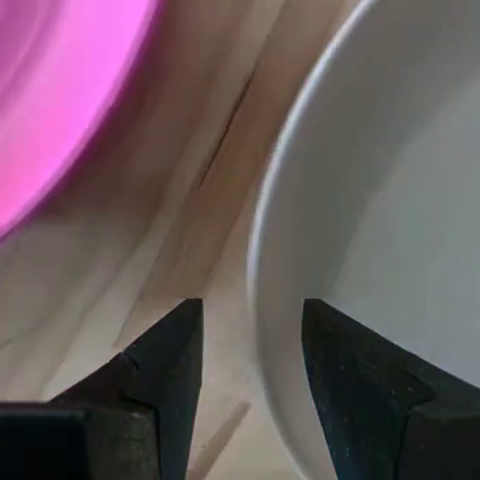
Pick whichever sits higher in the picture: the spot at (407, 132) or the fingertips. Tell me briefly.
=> The spot at (407, 132) is higher in the picture.
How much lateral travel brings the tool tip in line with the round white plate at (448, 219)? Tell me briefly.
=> Something like 51mm right.
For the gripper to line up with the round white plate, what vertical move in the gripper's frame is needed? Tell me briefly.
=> Jog 22mm up.
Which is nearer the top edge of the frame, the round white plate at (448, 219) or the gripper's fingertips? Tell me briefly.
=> The round white plate at (448, 219) is closer to the top edge than the gripper's fingertips.
